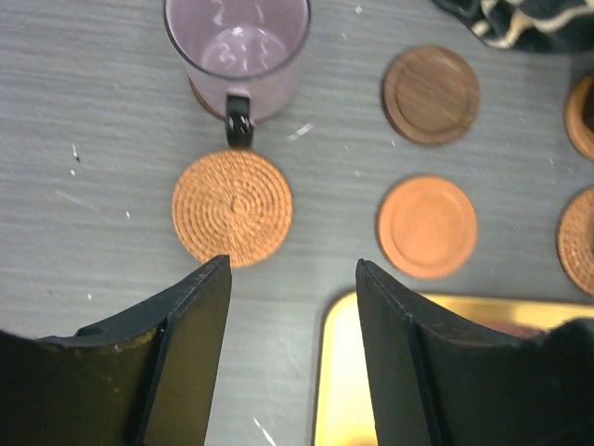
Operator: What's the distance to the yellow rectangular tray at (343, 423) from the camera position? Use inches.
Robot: 12.1 inches
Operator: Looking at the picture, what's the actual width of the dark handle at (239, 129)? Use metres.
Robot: 0.015 metres
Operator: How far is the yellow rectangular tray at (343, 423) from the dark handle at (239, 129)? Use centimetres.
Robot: 25.3 centimetres
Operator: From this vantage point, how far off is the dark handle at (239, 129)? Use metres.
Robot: 0.229 metres
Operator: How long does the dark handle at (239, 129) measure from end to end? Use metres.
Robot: 0.033 metres
